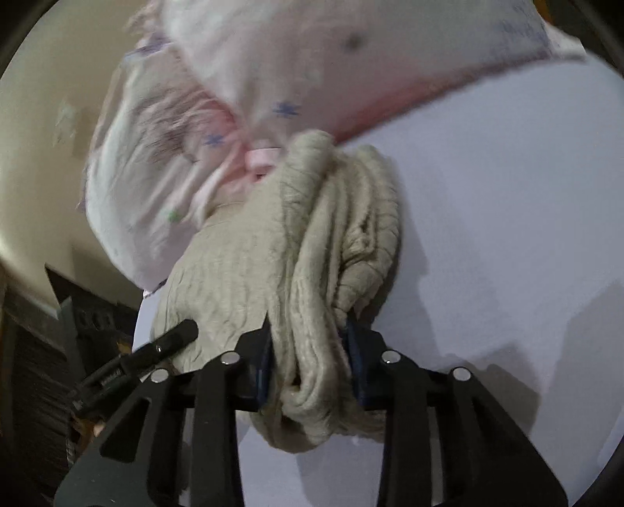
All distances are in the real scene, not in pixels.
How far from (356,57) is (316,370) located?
237 millimetres

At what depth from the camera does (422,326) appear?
11.4 cm

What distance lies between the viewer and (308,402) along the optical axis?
8.5 centimetres

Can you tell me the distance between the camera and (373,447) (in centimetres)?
9.7

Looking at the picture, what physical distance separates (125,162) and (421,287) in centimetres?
38.7

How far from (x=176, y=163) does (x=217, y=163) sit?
0.188 feet

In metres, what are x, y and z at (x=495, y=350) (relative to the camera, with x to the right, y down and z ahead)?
(0.087, 0.044, 0.083)

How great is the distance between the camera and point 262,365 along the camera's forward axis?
0.259 ft

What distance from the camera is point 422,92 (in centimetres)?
17.9

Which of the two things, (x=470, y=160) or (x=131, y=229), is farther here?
(x=131, y=229)

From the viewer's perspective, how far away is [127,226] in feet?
1.046

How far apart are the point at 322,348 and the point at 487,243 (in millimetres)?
103

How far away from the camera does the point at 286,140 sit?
243 millimetres

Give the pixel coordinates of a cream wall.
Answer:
(38, 155)

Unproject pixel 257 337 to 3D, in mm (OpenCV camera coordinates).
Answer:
(-22, 33, 94)

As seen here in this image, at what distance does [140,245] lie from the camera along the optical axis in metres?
0.347

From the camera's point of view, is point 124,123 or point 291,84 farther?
point 124,123

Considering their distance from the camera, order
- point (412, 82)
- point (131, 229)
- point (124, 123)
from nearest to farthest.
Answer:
point (412, 82) → point (124, 123) → point (131, 229)
